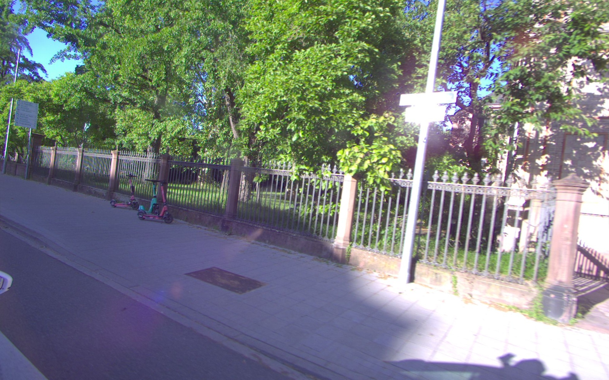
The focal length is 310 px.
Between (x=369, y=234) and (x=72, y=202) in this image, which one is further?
(x=72, y=202)

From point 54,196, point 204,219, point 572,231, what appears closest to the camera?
point 572,231

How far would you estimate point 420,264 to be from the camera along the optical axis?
5804 millimetres

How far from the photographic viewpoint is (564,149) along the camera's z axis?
866 centimetres

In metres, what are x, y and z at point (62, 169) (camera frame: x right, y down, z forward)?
(-12.97, -1.50, 16.65)

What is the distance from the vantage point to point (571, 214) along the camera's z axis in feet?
14.9

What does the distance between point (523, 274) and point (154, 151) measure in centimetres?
1807

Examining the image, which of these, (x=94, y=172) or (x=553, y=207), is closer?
(x=553, y=207)

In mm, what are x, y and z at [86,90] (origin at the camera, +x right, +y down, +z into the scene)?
(-11257, -5333, 16071)

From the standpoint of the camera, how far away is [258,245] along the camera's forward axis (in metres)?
7.68

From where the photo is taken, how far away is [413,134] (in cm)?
678

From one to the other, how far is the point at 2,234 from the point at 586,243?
45.0ft

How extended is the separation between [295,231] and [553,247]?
16.7ft

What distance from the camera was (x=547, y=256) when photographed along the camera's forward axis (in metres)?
5.58

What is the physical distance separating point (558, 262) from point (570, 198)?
919 millimetres

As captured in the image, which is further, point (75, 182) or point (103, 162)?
point (75, 182)

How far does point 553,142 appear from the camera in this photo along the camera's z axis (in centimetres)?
872

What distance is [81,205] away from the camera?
1107cm

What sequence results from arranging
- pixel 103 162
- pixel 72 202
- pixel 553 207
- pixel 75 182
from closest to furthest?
pixel 553 207, pixel 72 202, pixel 103 162, pixel 75 182

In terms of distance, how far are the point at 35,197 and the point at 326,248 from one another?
11870 millimetres

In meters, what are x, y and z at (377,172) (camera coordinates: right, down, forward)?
(1.37, -0.49, 6.00)

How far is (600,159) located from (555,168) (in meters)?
0.96

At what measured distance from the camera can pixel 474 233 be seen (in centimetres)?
972
